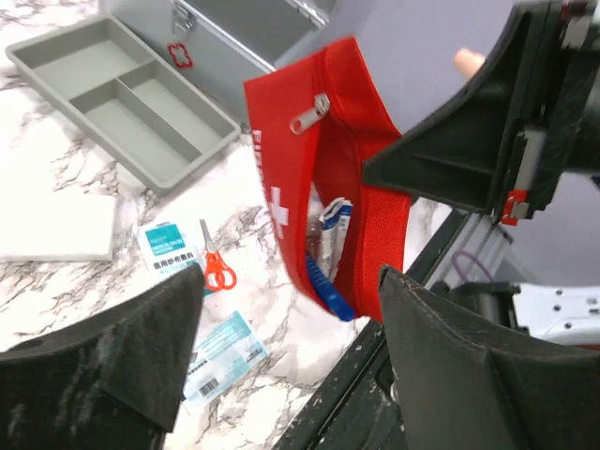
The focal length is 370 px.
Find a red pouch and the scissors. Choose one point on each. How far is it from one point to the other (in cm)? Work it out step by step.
Red pouch: at (320, 119), depth ≈ 21.7 cm
Scissors: at (216, 271), depth ≈ 42.2 cm
Offset across the image ≈ 15.8 cm
Depth offset = 42.2 - 21.7 = 20.5 cm
Straight-line distance = sqrt(offset across the image^2 + depth offset^2) = sqrt(15.8^2 + 20.5^2) = 25.9 cm
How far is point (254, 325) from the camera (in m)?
0.416
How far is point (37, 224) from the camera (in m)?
0.347
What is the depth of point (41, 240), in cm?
34.2
